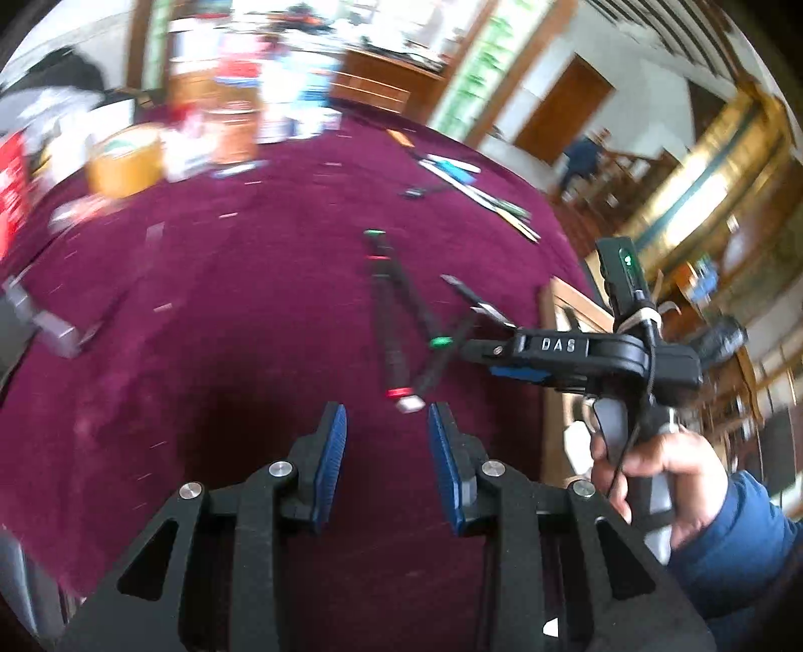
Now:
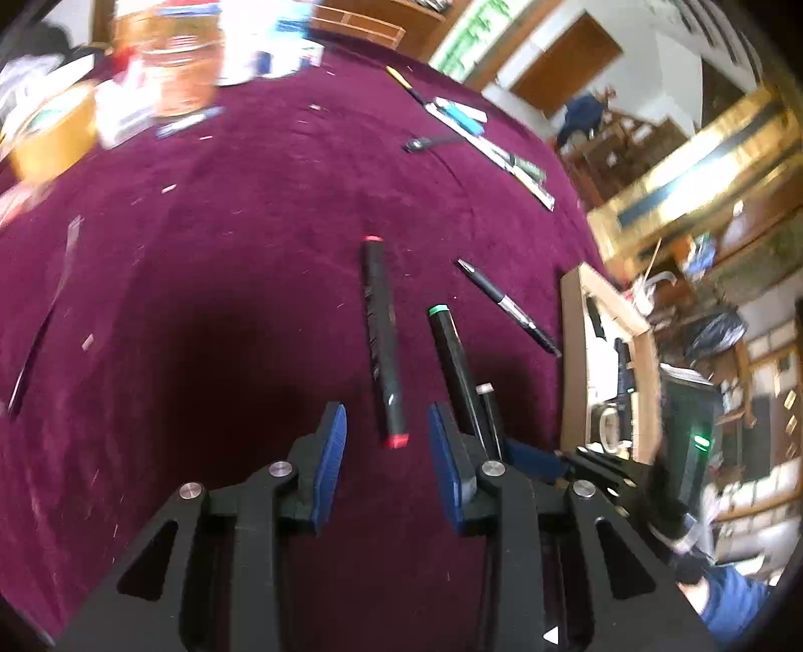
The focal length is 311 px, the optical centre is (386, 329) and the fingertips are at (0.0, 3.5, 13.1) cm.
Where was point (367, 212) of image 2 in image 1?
[374, 241]
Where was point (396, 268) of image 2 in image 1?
[397, 282]
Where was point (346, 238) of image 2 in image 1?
[357, 261]
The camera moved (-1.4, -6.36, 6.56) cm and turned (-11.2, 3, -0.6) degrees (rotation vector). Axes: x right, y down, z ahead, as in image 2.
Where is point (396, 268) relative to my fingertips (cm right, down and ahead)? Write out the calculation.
In image 1: (397, 282)
Lens distortion: small
With the camera's turn undone = (397, 282) rotated by (11.2, -3, 0.6) degrees = (382, 217)
Shift in y = 217 - 268 = -51 px
Pixels from centre = 217 - 329 = -112 px
Depth = (focal length * move down - pixels from centre * move ahead) / shift = (311 * (-6.36) - (-112) * 6.56) / (-51) = (-1977.96 - (-734.72)) / (-51) = -1243.24 / (-51) = 24.4 cm
Right of the camera = (x - centre x) * depth / focal length = (396 - 386) * 24.4 / 311 = 0.8 cm
Down from the camera = (y - centre y) * depth / focal length = (268 - 329) * 24.4 / 311 = -4.8 cm
From the fingertips = (right, down, depth) - fingertips = (0.8, -4.8, 24.4) - (0.0, 3.5, 13.1) = (0.8, -8.3, 11.3) cm
Between the fingers? no
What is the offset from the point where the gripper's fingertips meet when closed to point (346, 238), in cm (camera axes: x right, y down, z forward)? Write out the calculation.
In image 1: (357, 261)
Lens distortion: small
With the camera's turn undone = (357, 261) rotated by (11.2, -3, 0.6) degrees = (339, 192)
Shift in y = 192 - 238 = -46 px
Pixels from centre = 192 - 329 = -137 px
Depth = (focal length * move down - pixels from centre * move ahead) / shift = (311 * (-6.36) - (-137) * 6.56) / (-46) = (-1977.96 - (-898.72)) / (-46) = -1079.24 / (-46) = 23.5 cm
Right of the camera ≈ -3.1 cm
Down from the camera ≈ -7.1 cm
From the fingertips = (right, down, depth) - fingertips = (-3.1, -7.1, 23.5) - (0.0, 3.5, 13.1) = (-3.1, -10.6, 10.4) cm
Between the fingers? no
